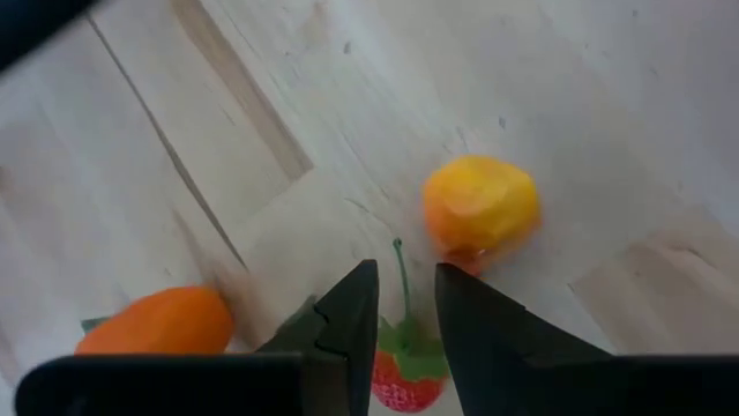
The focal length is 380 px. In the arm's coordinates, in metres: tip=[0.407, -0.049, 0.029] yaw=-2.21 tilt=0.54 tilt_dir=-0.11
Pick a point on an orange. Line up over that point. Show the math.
Orange: pixel (158, 321)
Going straight down, the gripper lands at: (416, 274)
Gap right in the image ≈ -0.072 m
Gap up in the image ≈ -0.014 m
Image right, in the arm's axes = (cos(yaw), sin(yaw)) = (cos(-2.21), sin(-2.21)) = (-0.597, -0.803)
Image up, in the arm's axes = (-sin(yaw), cos(yaw)) = (0.803, -0.597)
Move = gap right × image right + gap up × image up = -0.072 × (-0.597, -0.803) + (-0.014) × (0.803, -0.597) = (0.032, 0.066) m
New position = tip + move = (0.407, -0.049) + (0.032, 0.066) = (0.439, 0.017) m
Length of the move = √(0.032² + 0.066²) = 0.073 m
Lined up to begin with (within 0.02 m)? 0.073 ≥ 0.02, so no
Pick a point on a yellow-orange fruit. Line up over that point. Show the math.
Yellow-orange fruit: pixel (479, 210)
Going straight down, the gripper lands at: (416, 274)
Gap right in the image ≈ 0.021 m
Gap up in the image ≈ 0.017 m
Image right, in the arm's axes = (cos(yaw), sin(yaw)) = (cos(-2.21), sin(-2.21)) = (-0.597, -0.803)
Image up, in the arm's axes = (-sin(yaw), cos(yaw)) = (0.803, -0.597)
Move = gap right × image right + gap up × image up = 0.021 × (-0.597, -0.803) + 0.017 × (0.803, -0.597) = (0.001, -0.027) m
New position = tip + move = (0.407, -0.049) + (0.001, -0.027) = (0.408, -0.076) m
Length of the move = √(0.001² + (-0.027)²) = 0.027 m
Lined up to begin with (within 0.02 m)? 0.027 ≥ 0.02, so no
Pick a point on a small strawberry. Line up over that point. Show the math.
Small strawberry: pixel (397, 376)
Going straight down, the gripper lands at: (416, 274)
Gap right in the image ≈ -0.005 m
Gap up in the image ≈ -0.030 m
Image right, in the arm's axes = (cos(yaw), sin(yaw)) = (cos(-2.21), sin(-2.21)) = (-0.597, -0.803)
Image up, in the arm's axes = (-sin(yaw), cos(yaw)) = (0.803, -0.597)
Move = gap right × image right + gap up × image up = -0.005 × (-0.597, -0.803) + (-0.030) × (0.803, -0.597) = (-0.021, 0.022) m
New position = tip + move = (0.407, -0.049) + (-0.021, 0.022) = (0.386, -0.027) m
Length of the move = √((-0.021)² + 0.022²) = 0.030 m
Lined up to begin with (within 0.02 m)? 0.030 ≥ 0.02, so no
